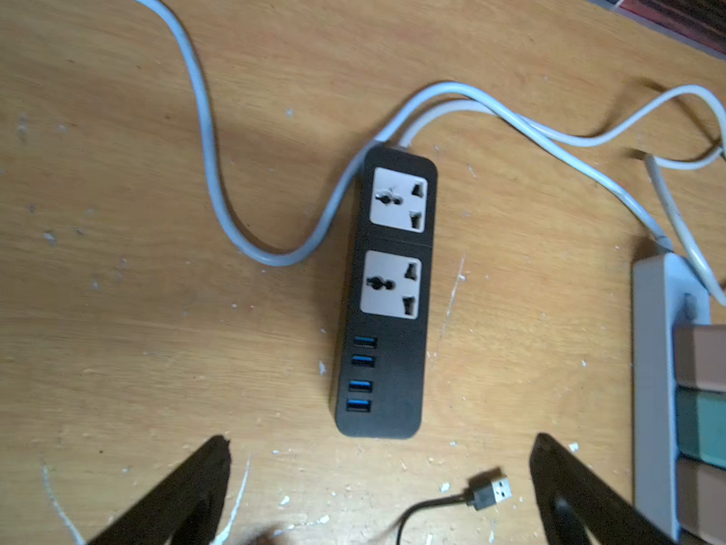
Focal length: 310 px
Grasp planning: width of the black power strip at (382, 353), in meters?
Around 0.048 m across.
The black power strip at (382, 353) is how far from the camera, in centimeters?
Maybe 17.0 cm.
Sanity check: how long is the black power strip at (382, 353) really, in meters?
close to 0.157 m
